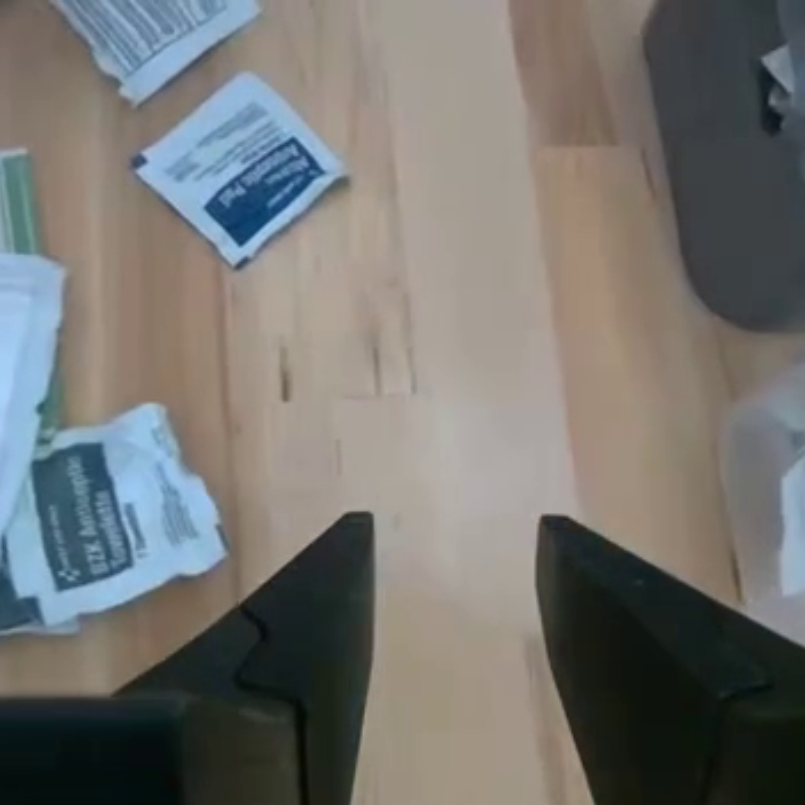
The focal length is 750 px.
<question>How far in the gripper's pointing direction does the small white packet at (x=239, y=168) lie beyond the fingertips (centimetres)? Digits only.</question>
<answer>13.7</answer>
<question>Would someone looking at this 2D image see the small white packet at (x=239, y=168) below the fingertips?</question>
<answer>no</answer>
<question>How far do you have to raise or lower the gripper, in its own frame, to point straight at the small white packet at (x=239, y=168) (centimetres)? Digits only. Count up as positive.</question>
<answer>4.7</answer>
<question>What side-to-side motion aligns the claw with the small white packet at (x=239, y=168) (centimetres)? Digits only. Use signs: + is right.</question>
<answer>-5.4</answer>
